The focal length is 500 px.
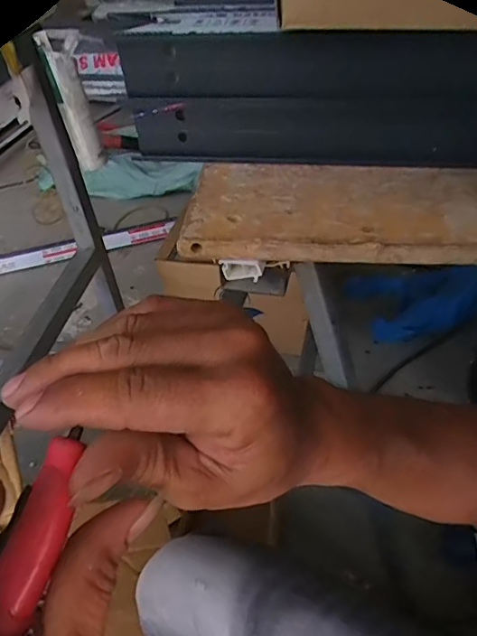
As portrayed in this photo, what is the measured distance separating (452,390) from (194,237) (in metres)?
0.84

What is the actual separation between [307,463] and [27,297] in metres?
1.29

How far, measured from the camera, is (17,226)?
157.5 cm

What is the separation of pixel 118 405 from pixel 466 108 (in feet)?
1.20

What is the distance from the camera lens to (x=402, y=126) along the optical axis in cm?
43.5

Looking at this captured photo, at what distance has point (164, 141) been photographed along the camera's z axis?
0.47 metres

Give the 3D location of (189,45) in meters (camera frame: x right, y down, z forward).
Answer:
(-0.041, -0.224, 0.415)

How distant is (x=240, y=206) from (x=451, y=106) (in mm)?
185

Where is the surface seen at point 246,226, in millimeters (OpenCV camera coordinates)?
(6, -74, 405)

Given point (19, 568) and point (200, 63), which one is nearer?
point (19, 568)

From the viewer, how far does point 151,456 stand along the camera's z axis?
0.19 metres

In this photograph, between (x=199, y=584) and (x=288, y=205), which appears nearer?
(x=288, y=205)

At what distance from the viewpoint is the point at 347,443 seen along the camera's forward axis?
0.26 m

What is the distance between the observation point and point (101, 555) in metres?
0.17

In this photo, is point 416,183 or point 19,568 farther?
point 416,183

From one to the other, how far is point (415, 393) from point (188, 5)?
0.85 meters

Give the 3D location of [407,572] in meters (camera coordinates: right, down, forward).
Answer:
(0.277, 0.416, 0.824)

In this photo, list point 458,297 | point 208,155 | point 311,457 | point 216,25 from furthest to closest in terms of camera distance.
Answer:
point 458,297 > point 208,155 > point 216,25 > point 311,457

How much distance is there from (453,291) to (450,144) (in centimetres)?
65.2

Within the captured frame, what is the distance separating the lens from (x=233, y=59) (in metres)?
0.42

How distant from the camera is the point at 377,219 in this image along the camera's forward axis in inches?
15.62

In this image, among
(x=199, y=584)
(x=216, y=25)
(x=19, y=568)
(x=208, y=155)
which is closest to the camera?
(x=19, y=568)

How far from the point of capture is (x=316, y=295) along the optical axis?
22.41 inches
